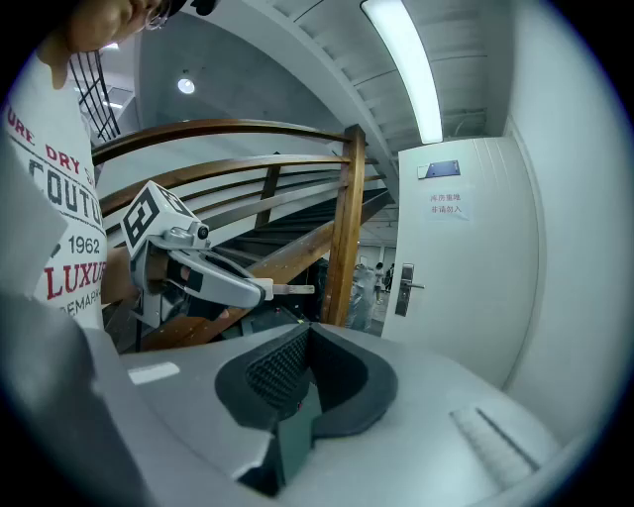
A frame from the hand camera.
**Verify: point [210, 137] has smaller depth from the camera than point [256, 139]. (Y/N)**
Y

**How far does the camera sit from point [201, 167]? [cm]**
roughly 45.6 centimetres

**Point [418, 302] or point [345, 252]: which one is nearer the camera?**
point [418, 302]

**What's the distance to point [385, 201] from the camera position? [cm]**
roughly 207.1 centimetres

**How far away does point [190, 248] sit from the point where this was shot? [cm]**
roughly 14.6 centimetres

